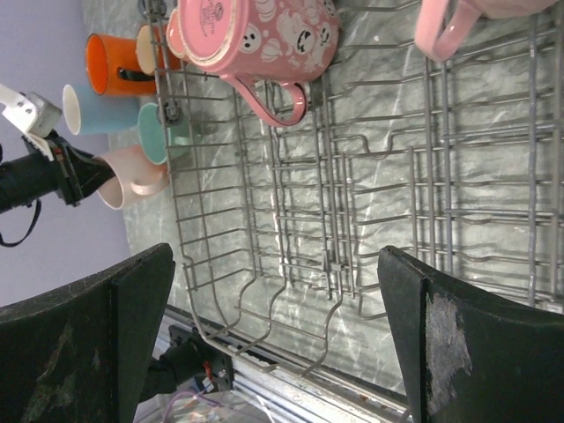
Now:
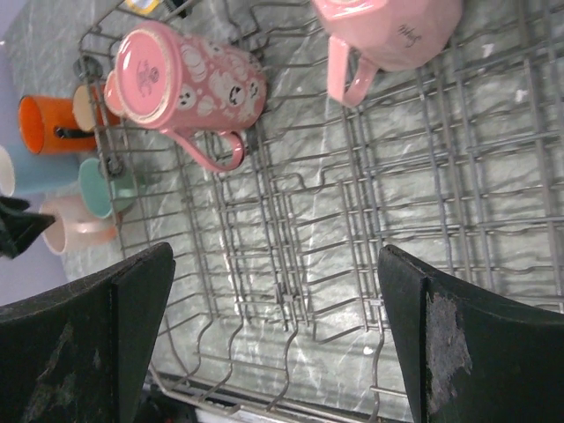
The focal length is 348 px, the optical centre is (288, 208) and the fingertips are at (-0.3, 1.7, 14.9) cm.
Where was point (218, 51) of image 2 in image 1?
out of view
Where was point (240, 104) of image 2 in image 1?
[307, 52]
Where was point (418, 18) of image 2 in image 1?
out of view
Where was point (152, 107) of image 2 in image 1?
[214, 49]
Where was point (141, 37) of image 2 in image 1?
out of view
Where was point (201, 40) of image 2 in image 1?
out of view
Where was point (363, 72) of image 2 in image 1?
[460, 18]
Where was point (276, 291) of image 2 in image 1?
[324, 258]
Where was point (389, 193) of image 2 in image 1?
[467, 167]
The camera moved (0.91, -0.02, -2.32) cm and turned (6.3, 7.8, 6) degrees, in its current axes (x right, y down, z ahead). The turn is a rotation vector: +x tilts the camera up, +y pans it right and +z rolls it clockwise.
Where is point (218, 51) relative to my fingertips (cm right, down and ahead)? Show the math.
Match in image 1: out of view, so can't triangulate
Estimated depth ≈ 30.5 cm
Right of the camera ≈ -6.2 cm
Down from the camera ≈ -13.9 cm
From the fingertips = (right, down, depth) − fingertips = (-6.2, -13.9, 30.5) − (-0.3, 1.7, 14.9) = (-5.9, -15.6, 15.6) cm
Between the fingers? no
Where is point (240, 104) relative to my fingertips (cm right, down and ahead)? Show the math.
Match in image 1: (307, 52)
Lens distortion: small
Corrected for the turn = (307, 52) rotated by (-6.3, -7.8, -6) degrees = (246, 97)
Shift in y = 97 − 104 = -7 px, too small to triangulate
Estimated depth ≈ 33.3 cm
Right of the camera ≈ -4.7 cm
Down from the camera ≈ -10.1 cm
From the fingertips = (right, down, depth) − fingertips = (-4.7, -10.1, 33.3) − (-0.3, 1.7, 14.9) = (-4.4, -11.8, 18.4) cm
Between the fingers? no
